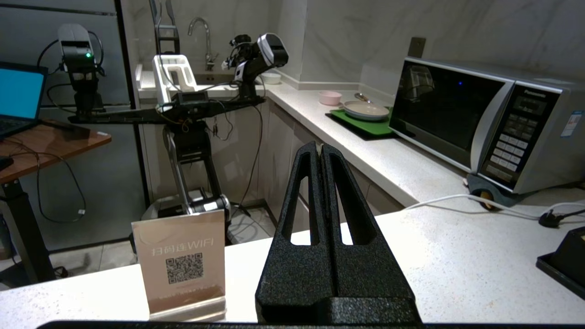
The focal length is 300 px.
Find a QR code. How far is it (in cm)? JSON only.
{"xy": [185, 265], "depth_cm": 37.6}
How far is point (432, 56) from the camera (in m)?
1.305
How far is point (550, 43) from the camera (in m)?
0.905
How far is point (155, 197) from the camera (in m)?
1.809
